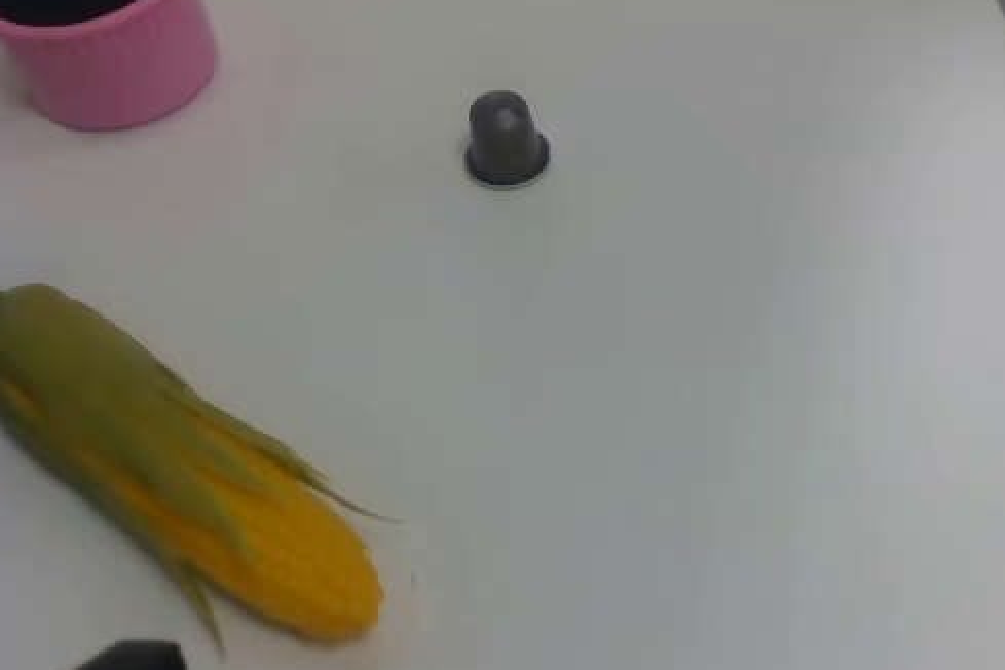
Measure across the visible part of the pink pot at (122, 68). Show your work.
Physical size ≈ 7.8 cm
Edges: (29, 82), (202, 4)
Size in the image = √((202 - 29)² + (82 - 4)²) = 190 px
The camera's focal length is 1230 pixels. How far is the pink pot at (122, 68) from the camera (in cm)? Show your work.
Depth = focal length · physical size / size in the image = 1230 · 7.8 / 190 = 50.5 cm
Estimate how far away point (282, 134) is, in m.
0.54
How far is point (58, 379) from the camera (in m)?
0.43
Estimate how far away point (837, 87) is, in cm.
54.4
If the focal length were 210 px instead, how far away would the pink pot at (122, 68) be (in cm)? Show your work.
Depth = focal length · physical size / size in the image = 210 · 7.8 / 190 = 8.6 cm
